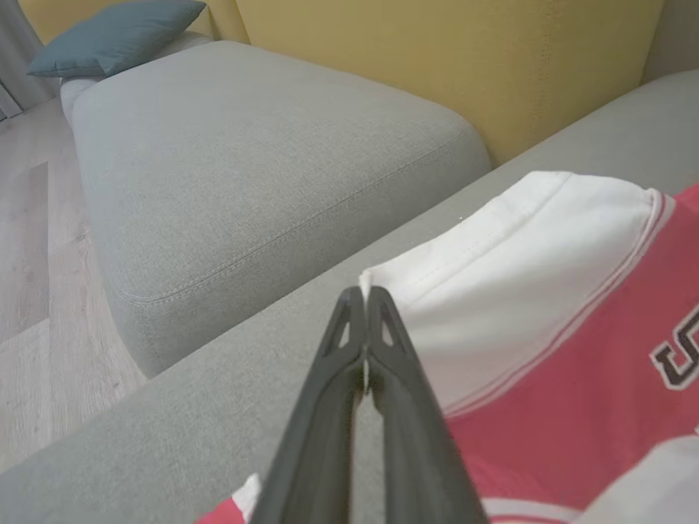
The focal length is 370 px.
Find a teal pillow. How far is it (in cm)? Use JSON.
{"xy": [119, 30], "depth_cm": 115.9}
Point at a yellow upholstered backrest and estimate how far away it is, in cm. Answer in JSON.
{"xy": [448, 50], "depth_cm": 58.0}
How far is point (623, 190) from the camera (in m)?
0.163
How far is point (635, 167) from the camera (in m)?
0.334
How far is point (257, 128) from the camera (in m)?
0.567
